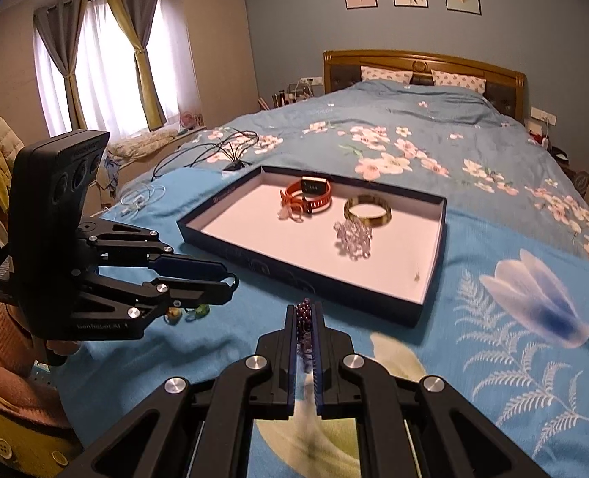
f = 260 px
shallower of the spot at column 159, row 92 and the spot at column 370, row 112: The spot at column 370, row 112
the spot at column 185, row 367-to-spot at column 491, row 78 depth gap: 1083 millimetres
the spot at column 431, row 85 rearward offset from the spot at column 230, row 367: 1492 millimetres
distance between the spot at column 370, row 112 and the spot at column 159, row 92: 2271 millimetres
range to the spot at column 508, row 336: 159 millimetres
